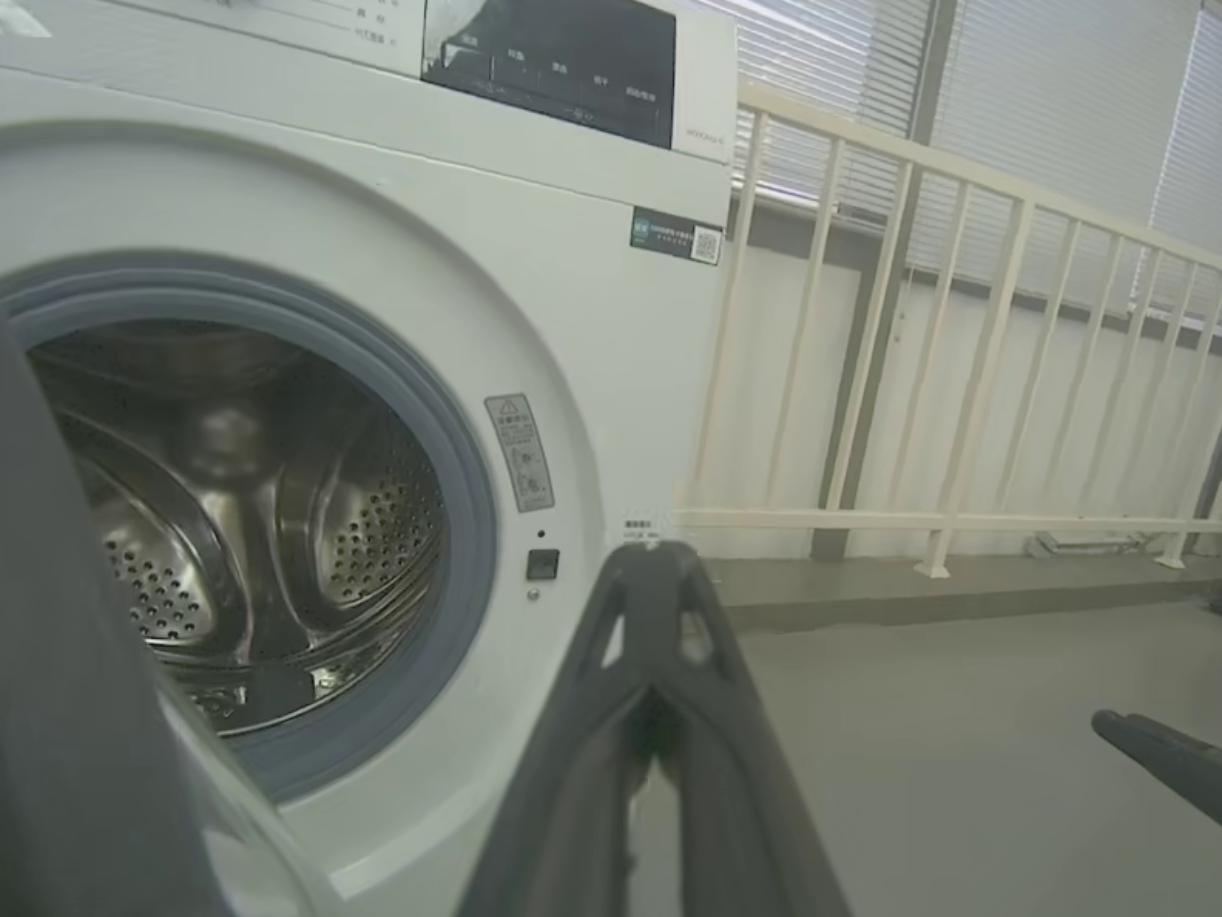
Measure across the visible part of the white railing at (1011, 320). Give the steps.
Real size ≈ 84.1 cm
Endpoints: (970, 538), (1037, 186)
Size in pixels = √((1037 - 970)² + (538 - 186)²) = 358 px
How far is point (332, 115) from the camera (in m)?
0.391
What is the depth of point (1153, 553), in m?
2.320
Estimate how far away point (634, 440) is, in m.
0.515
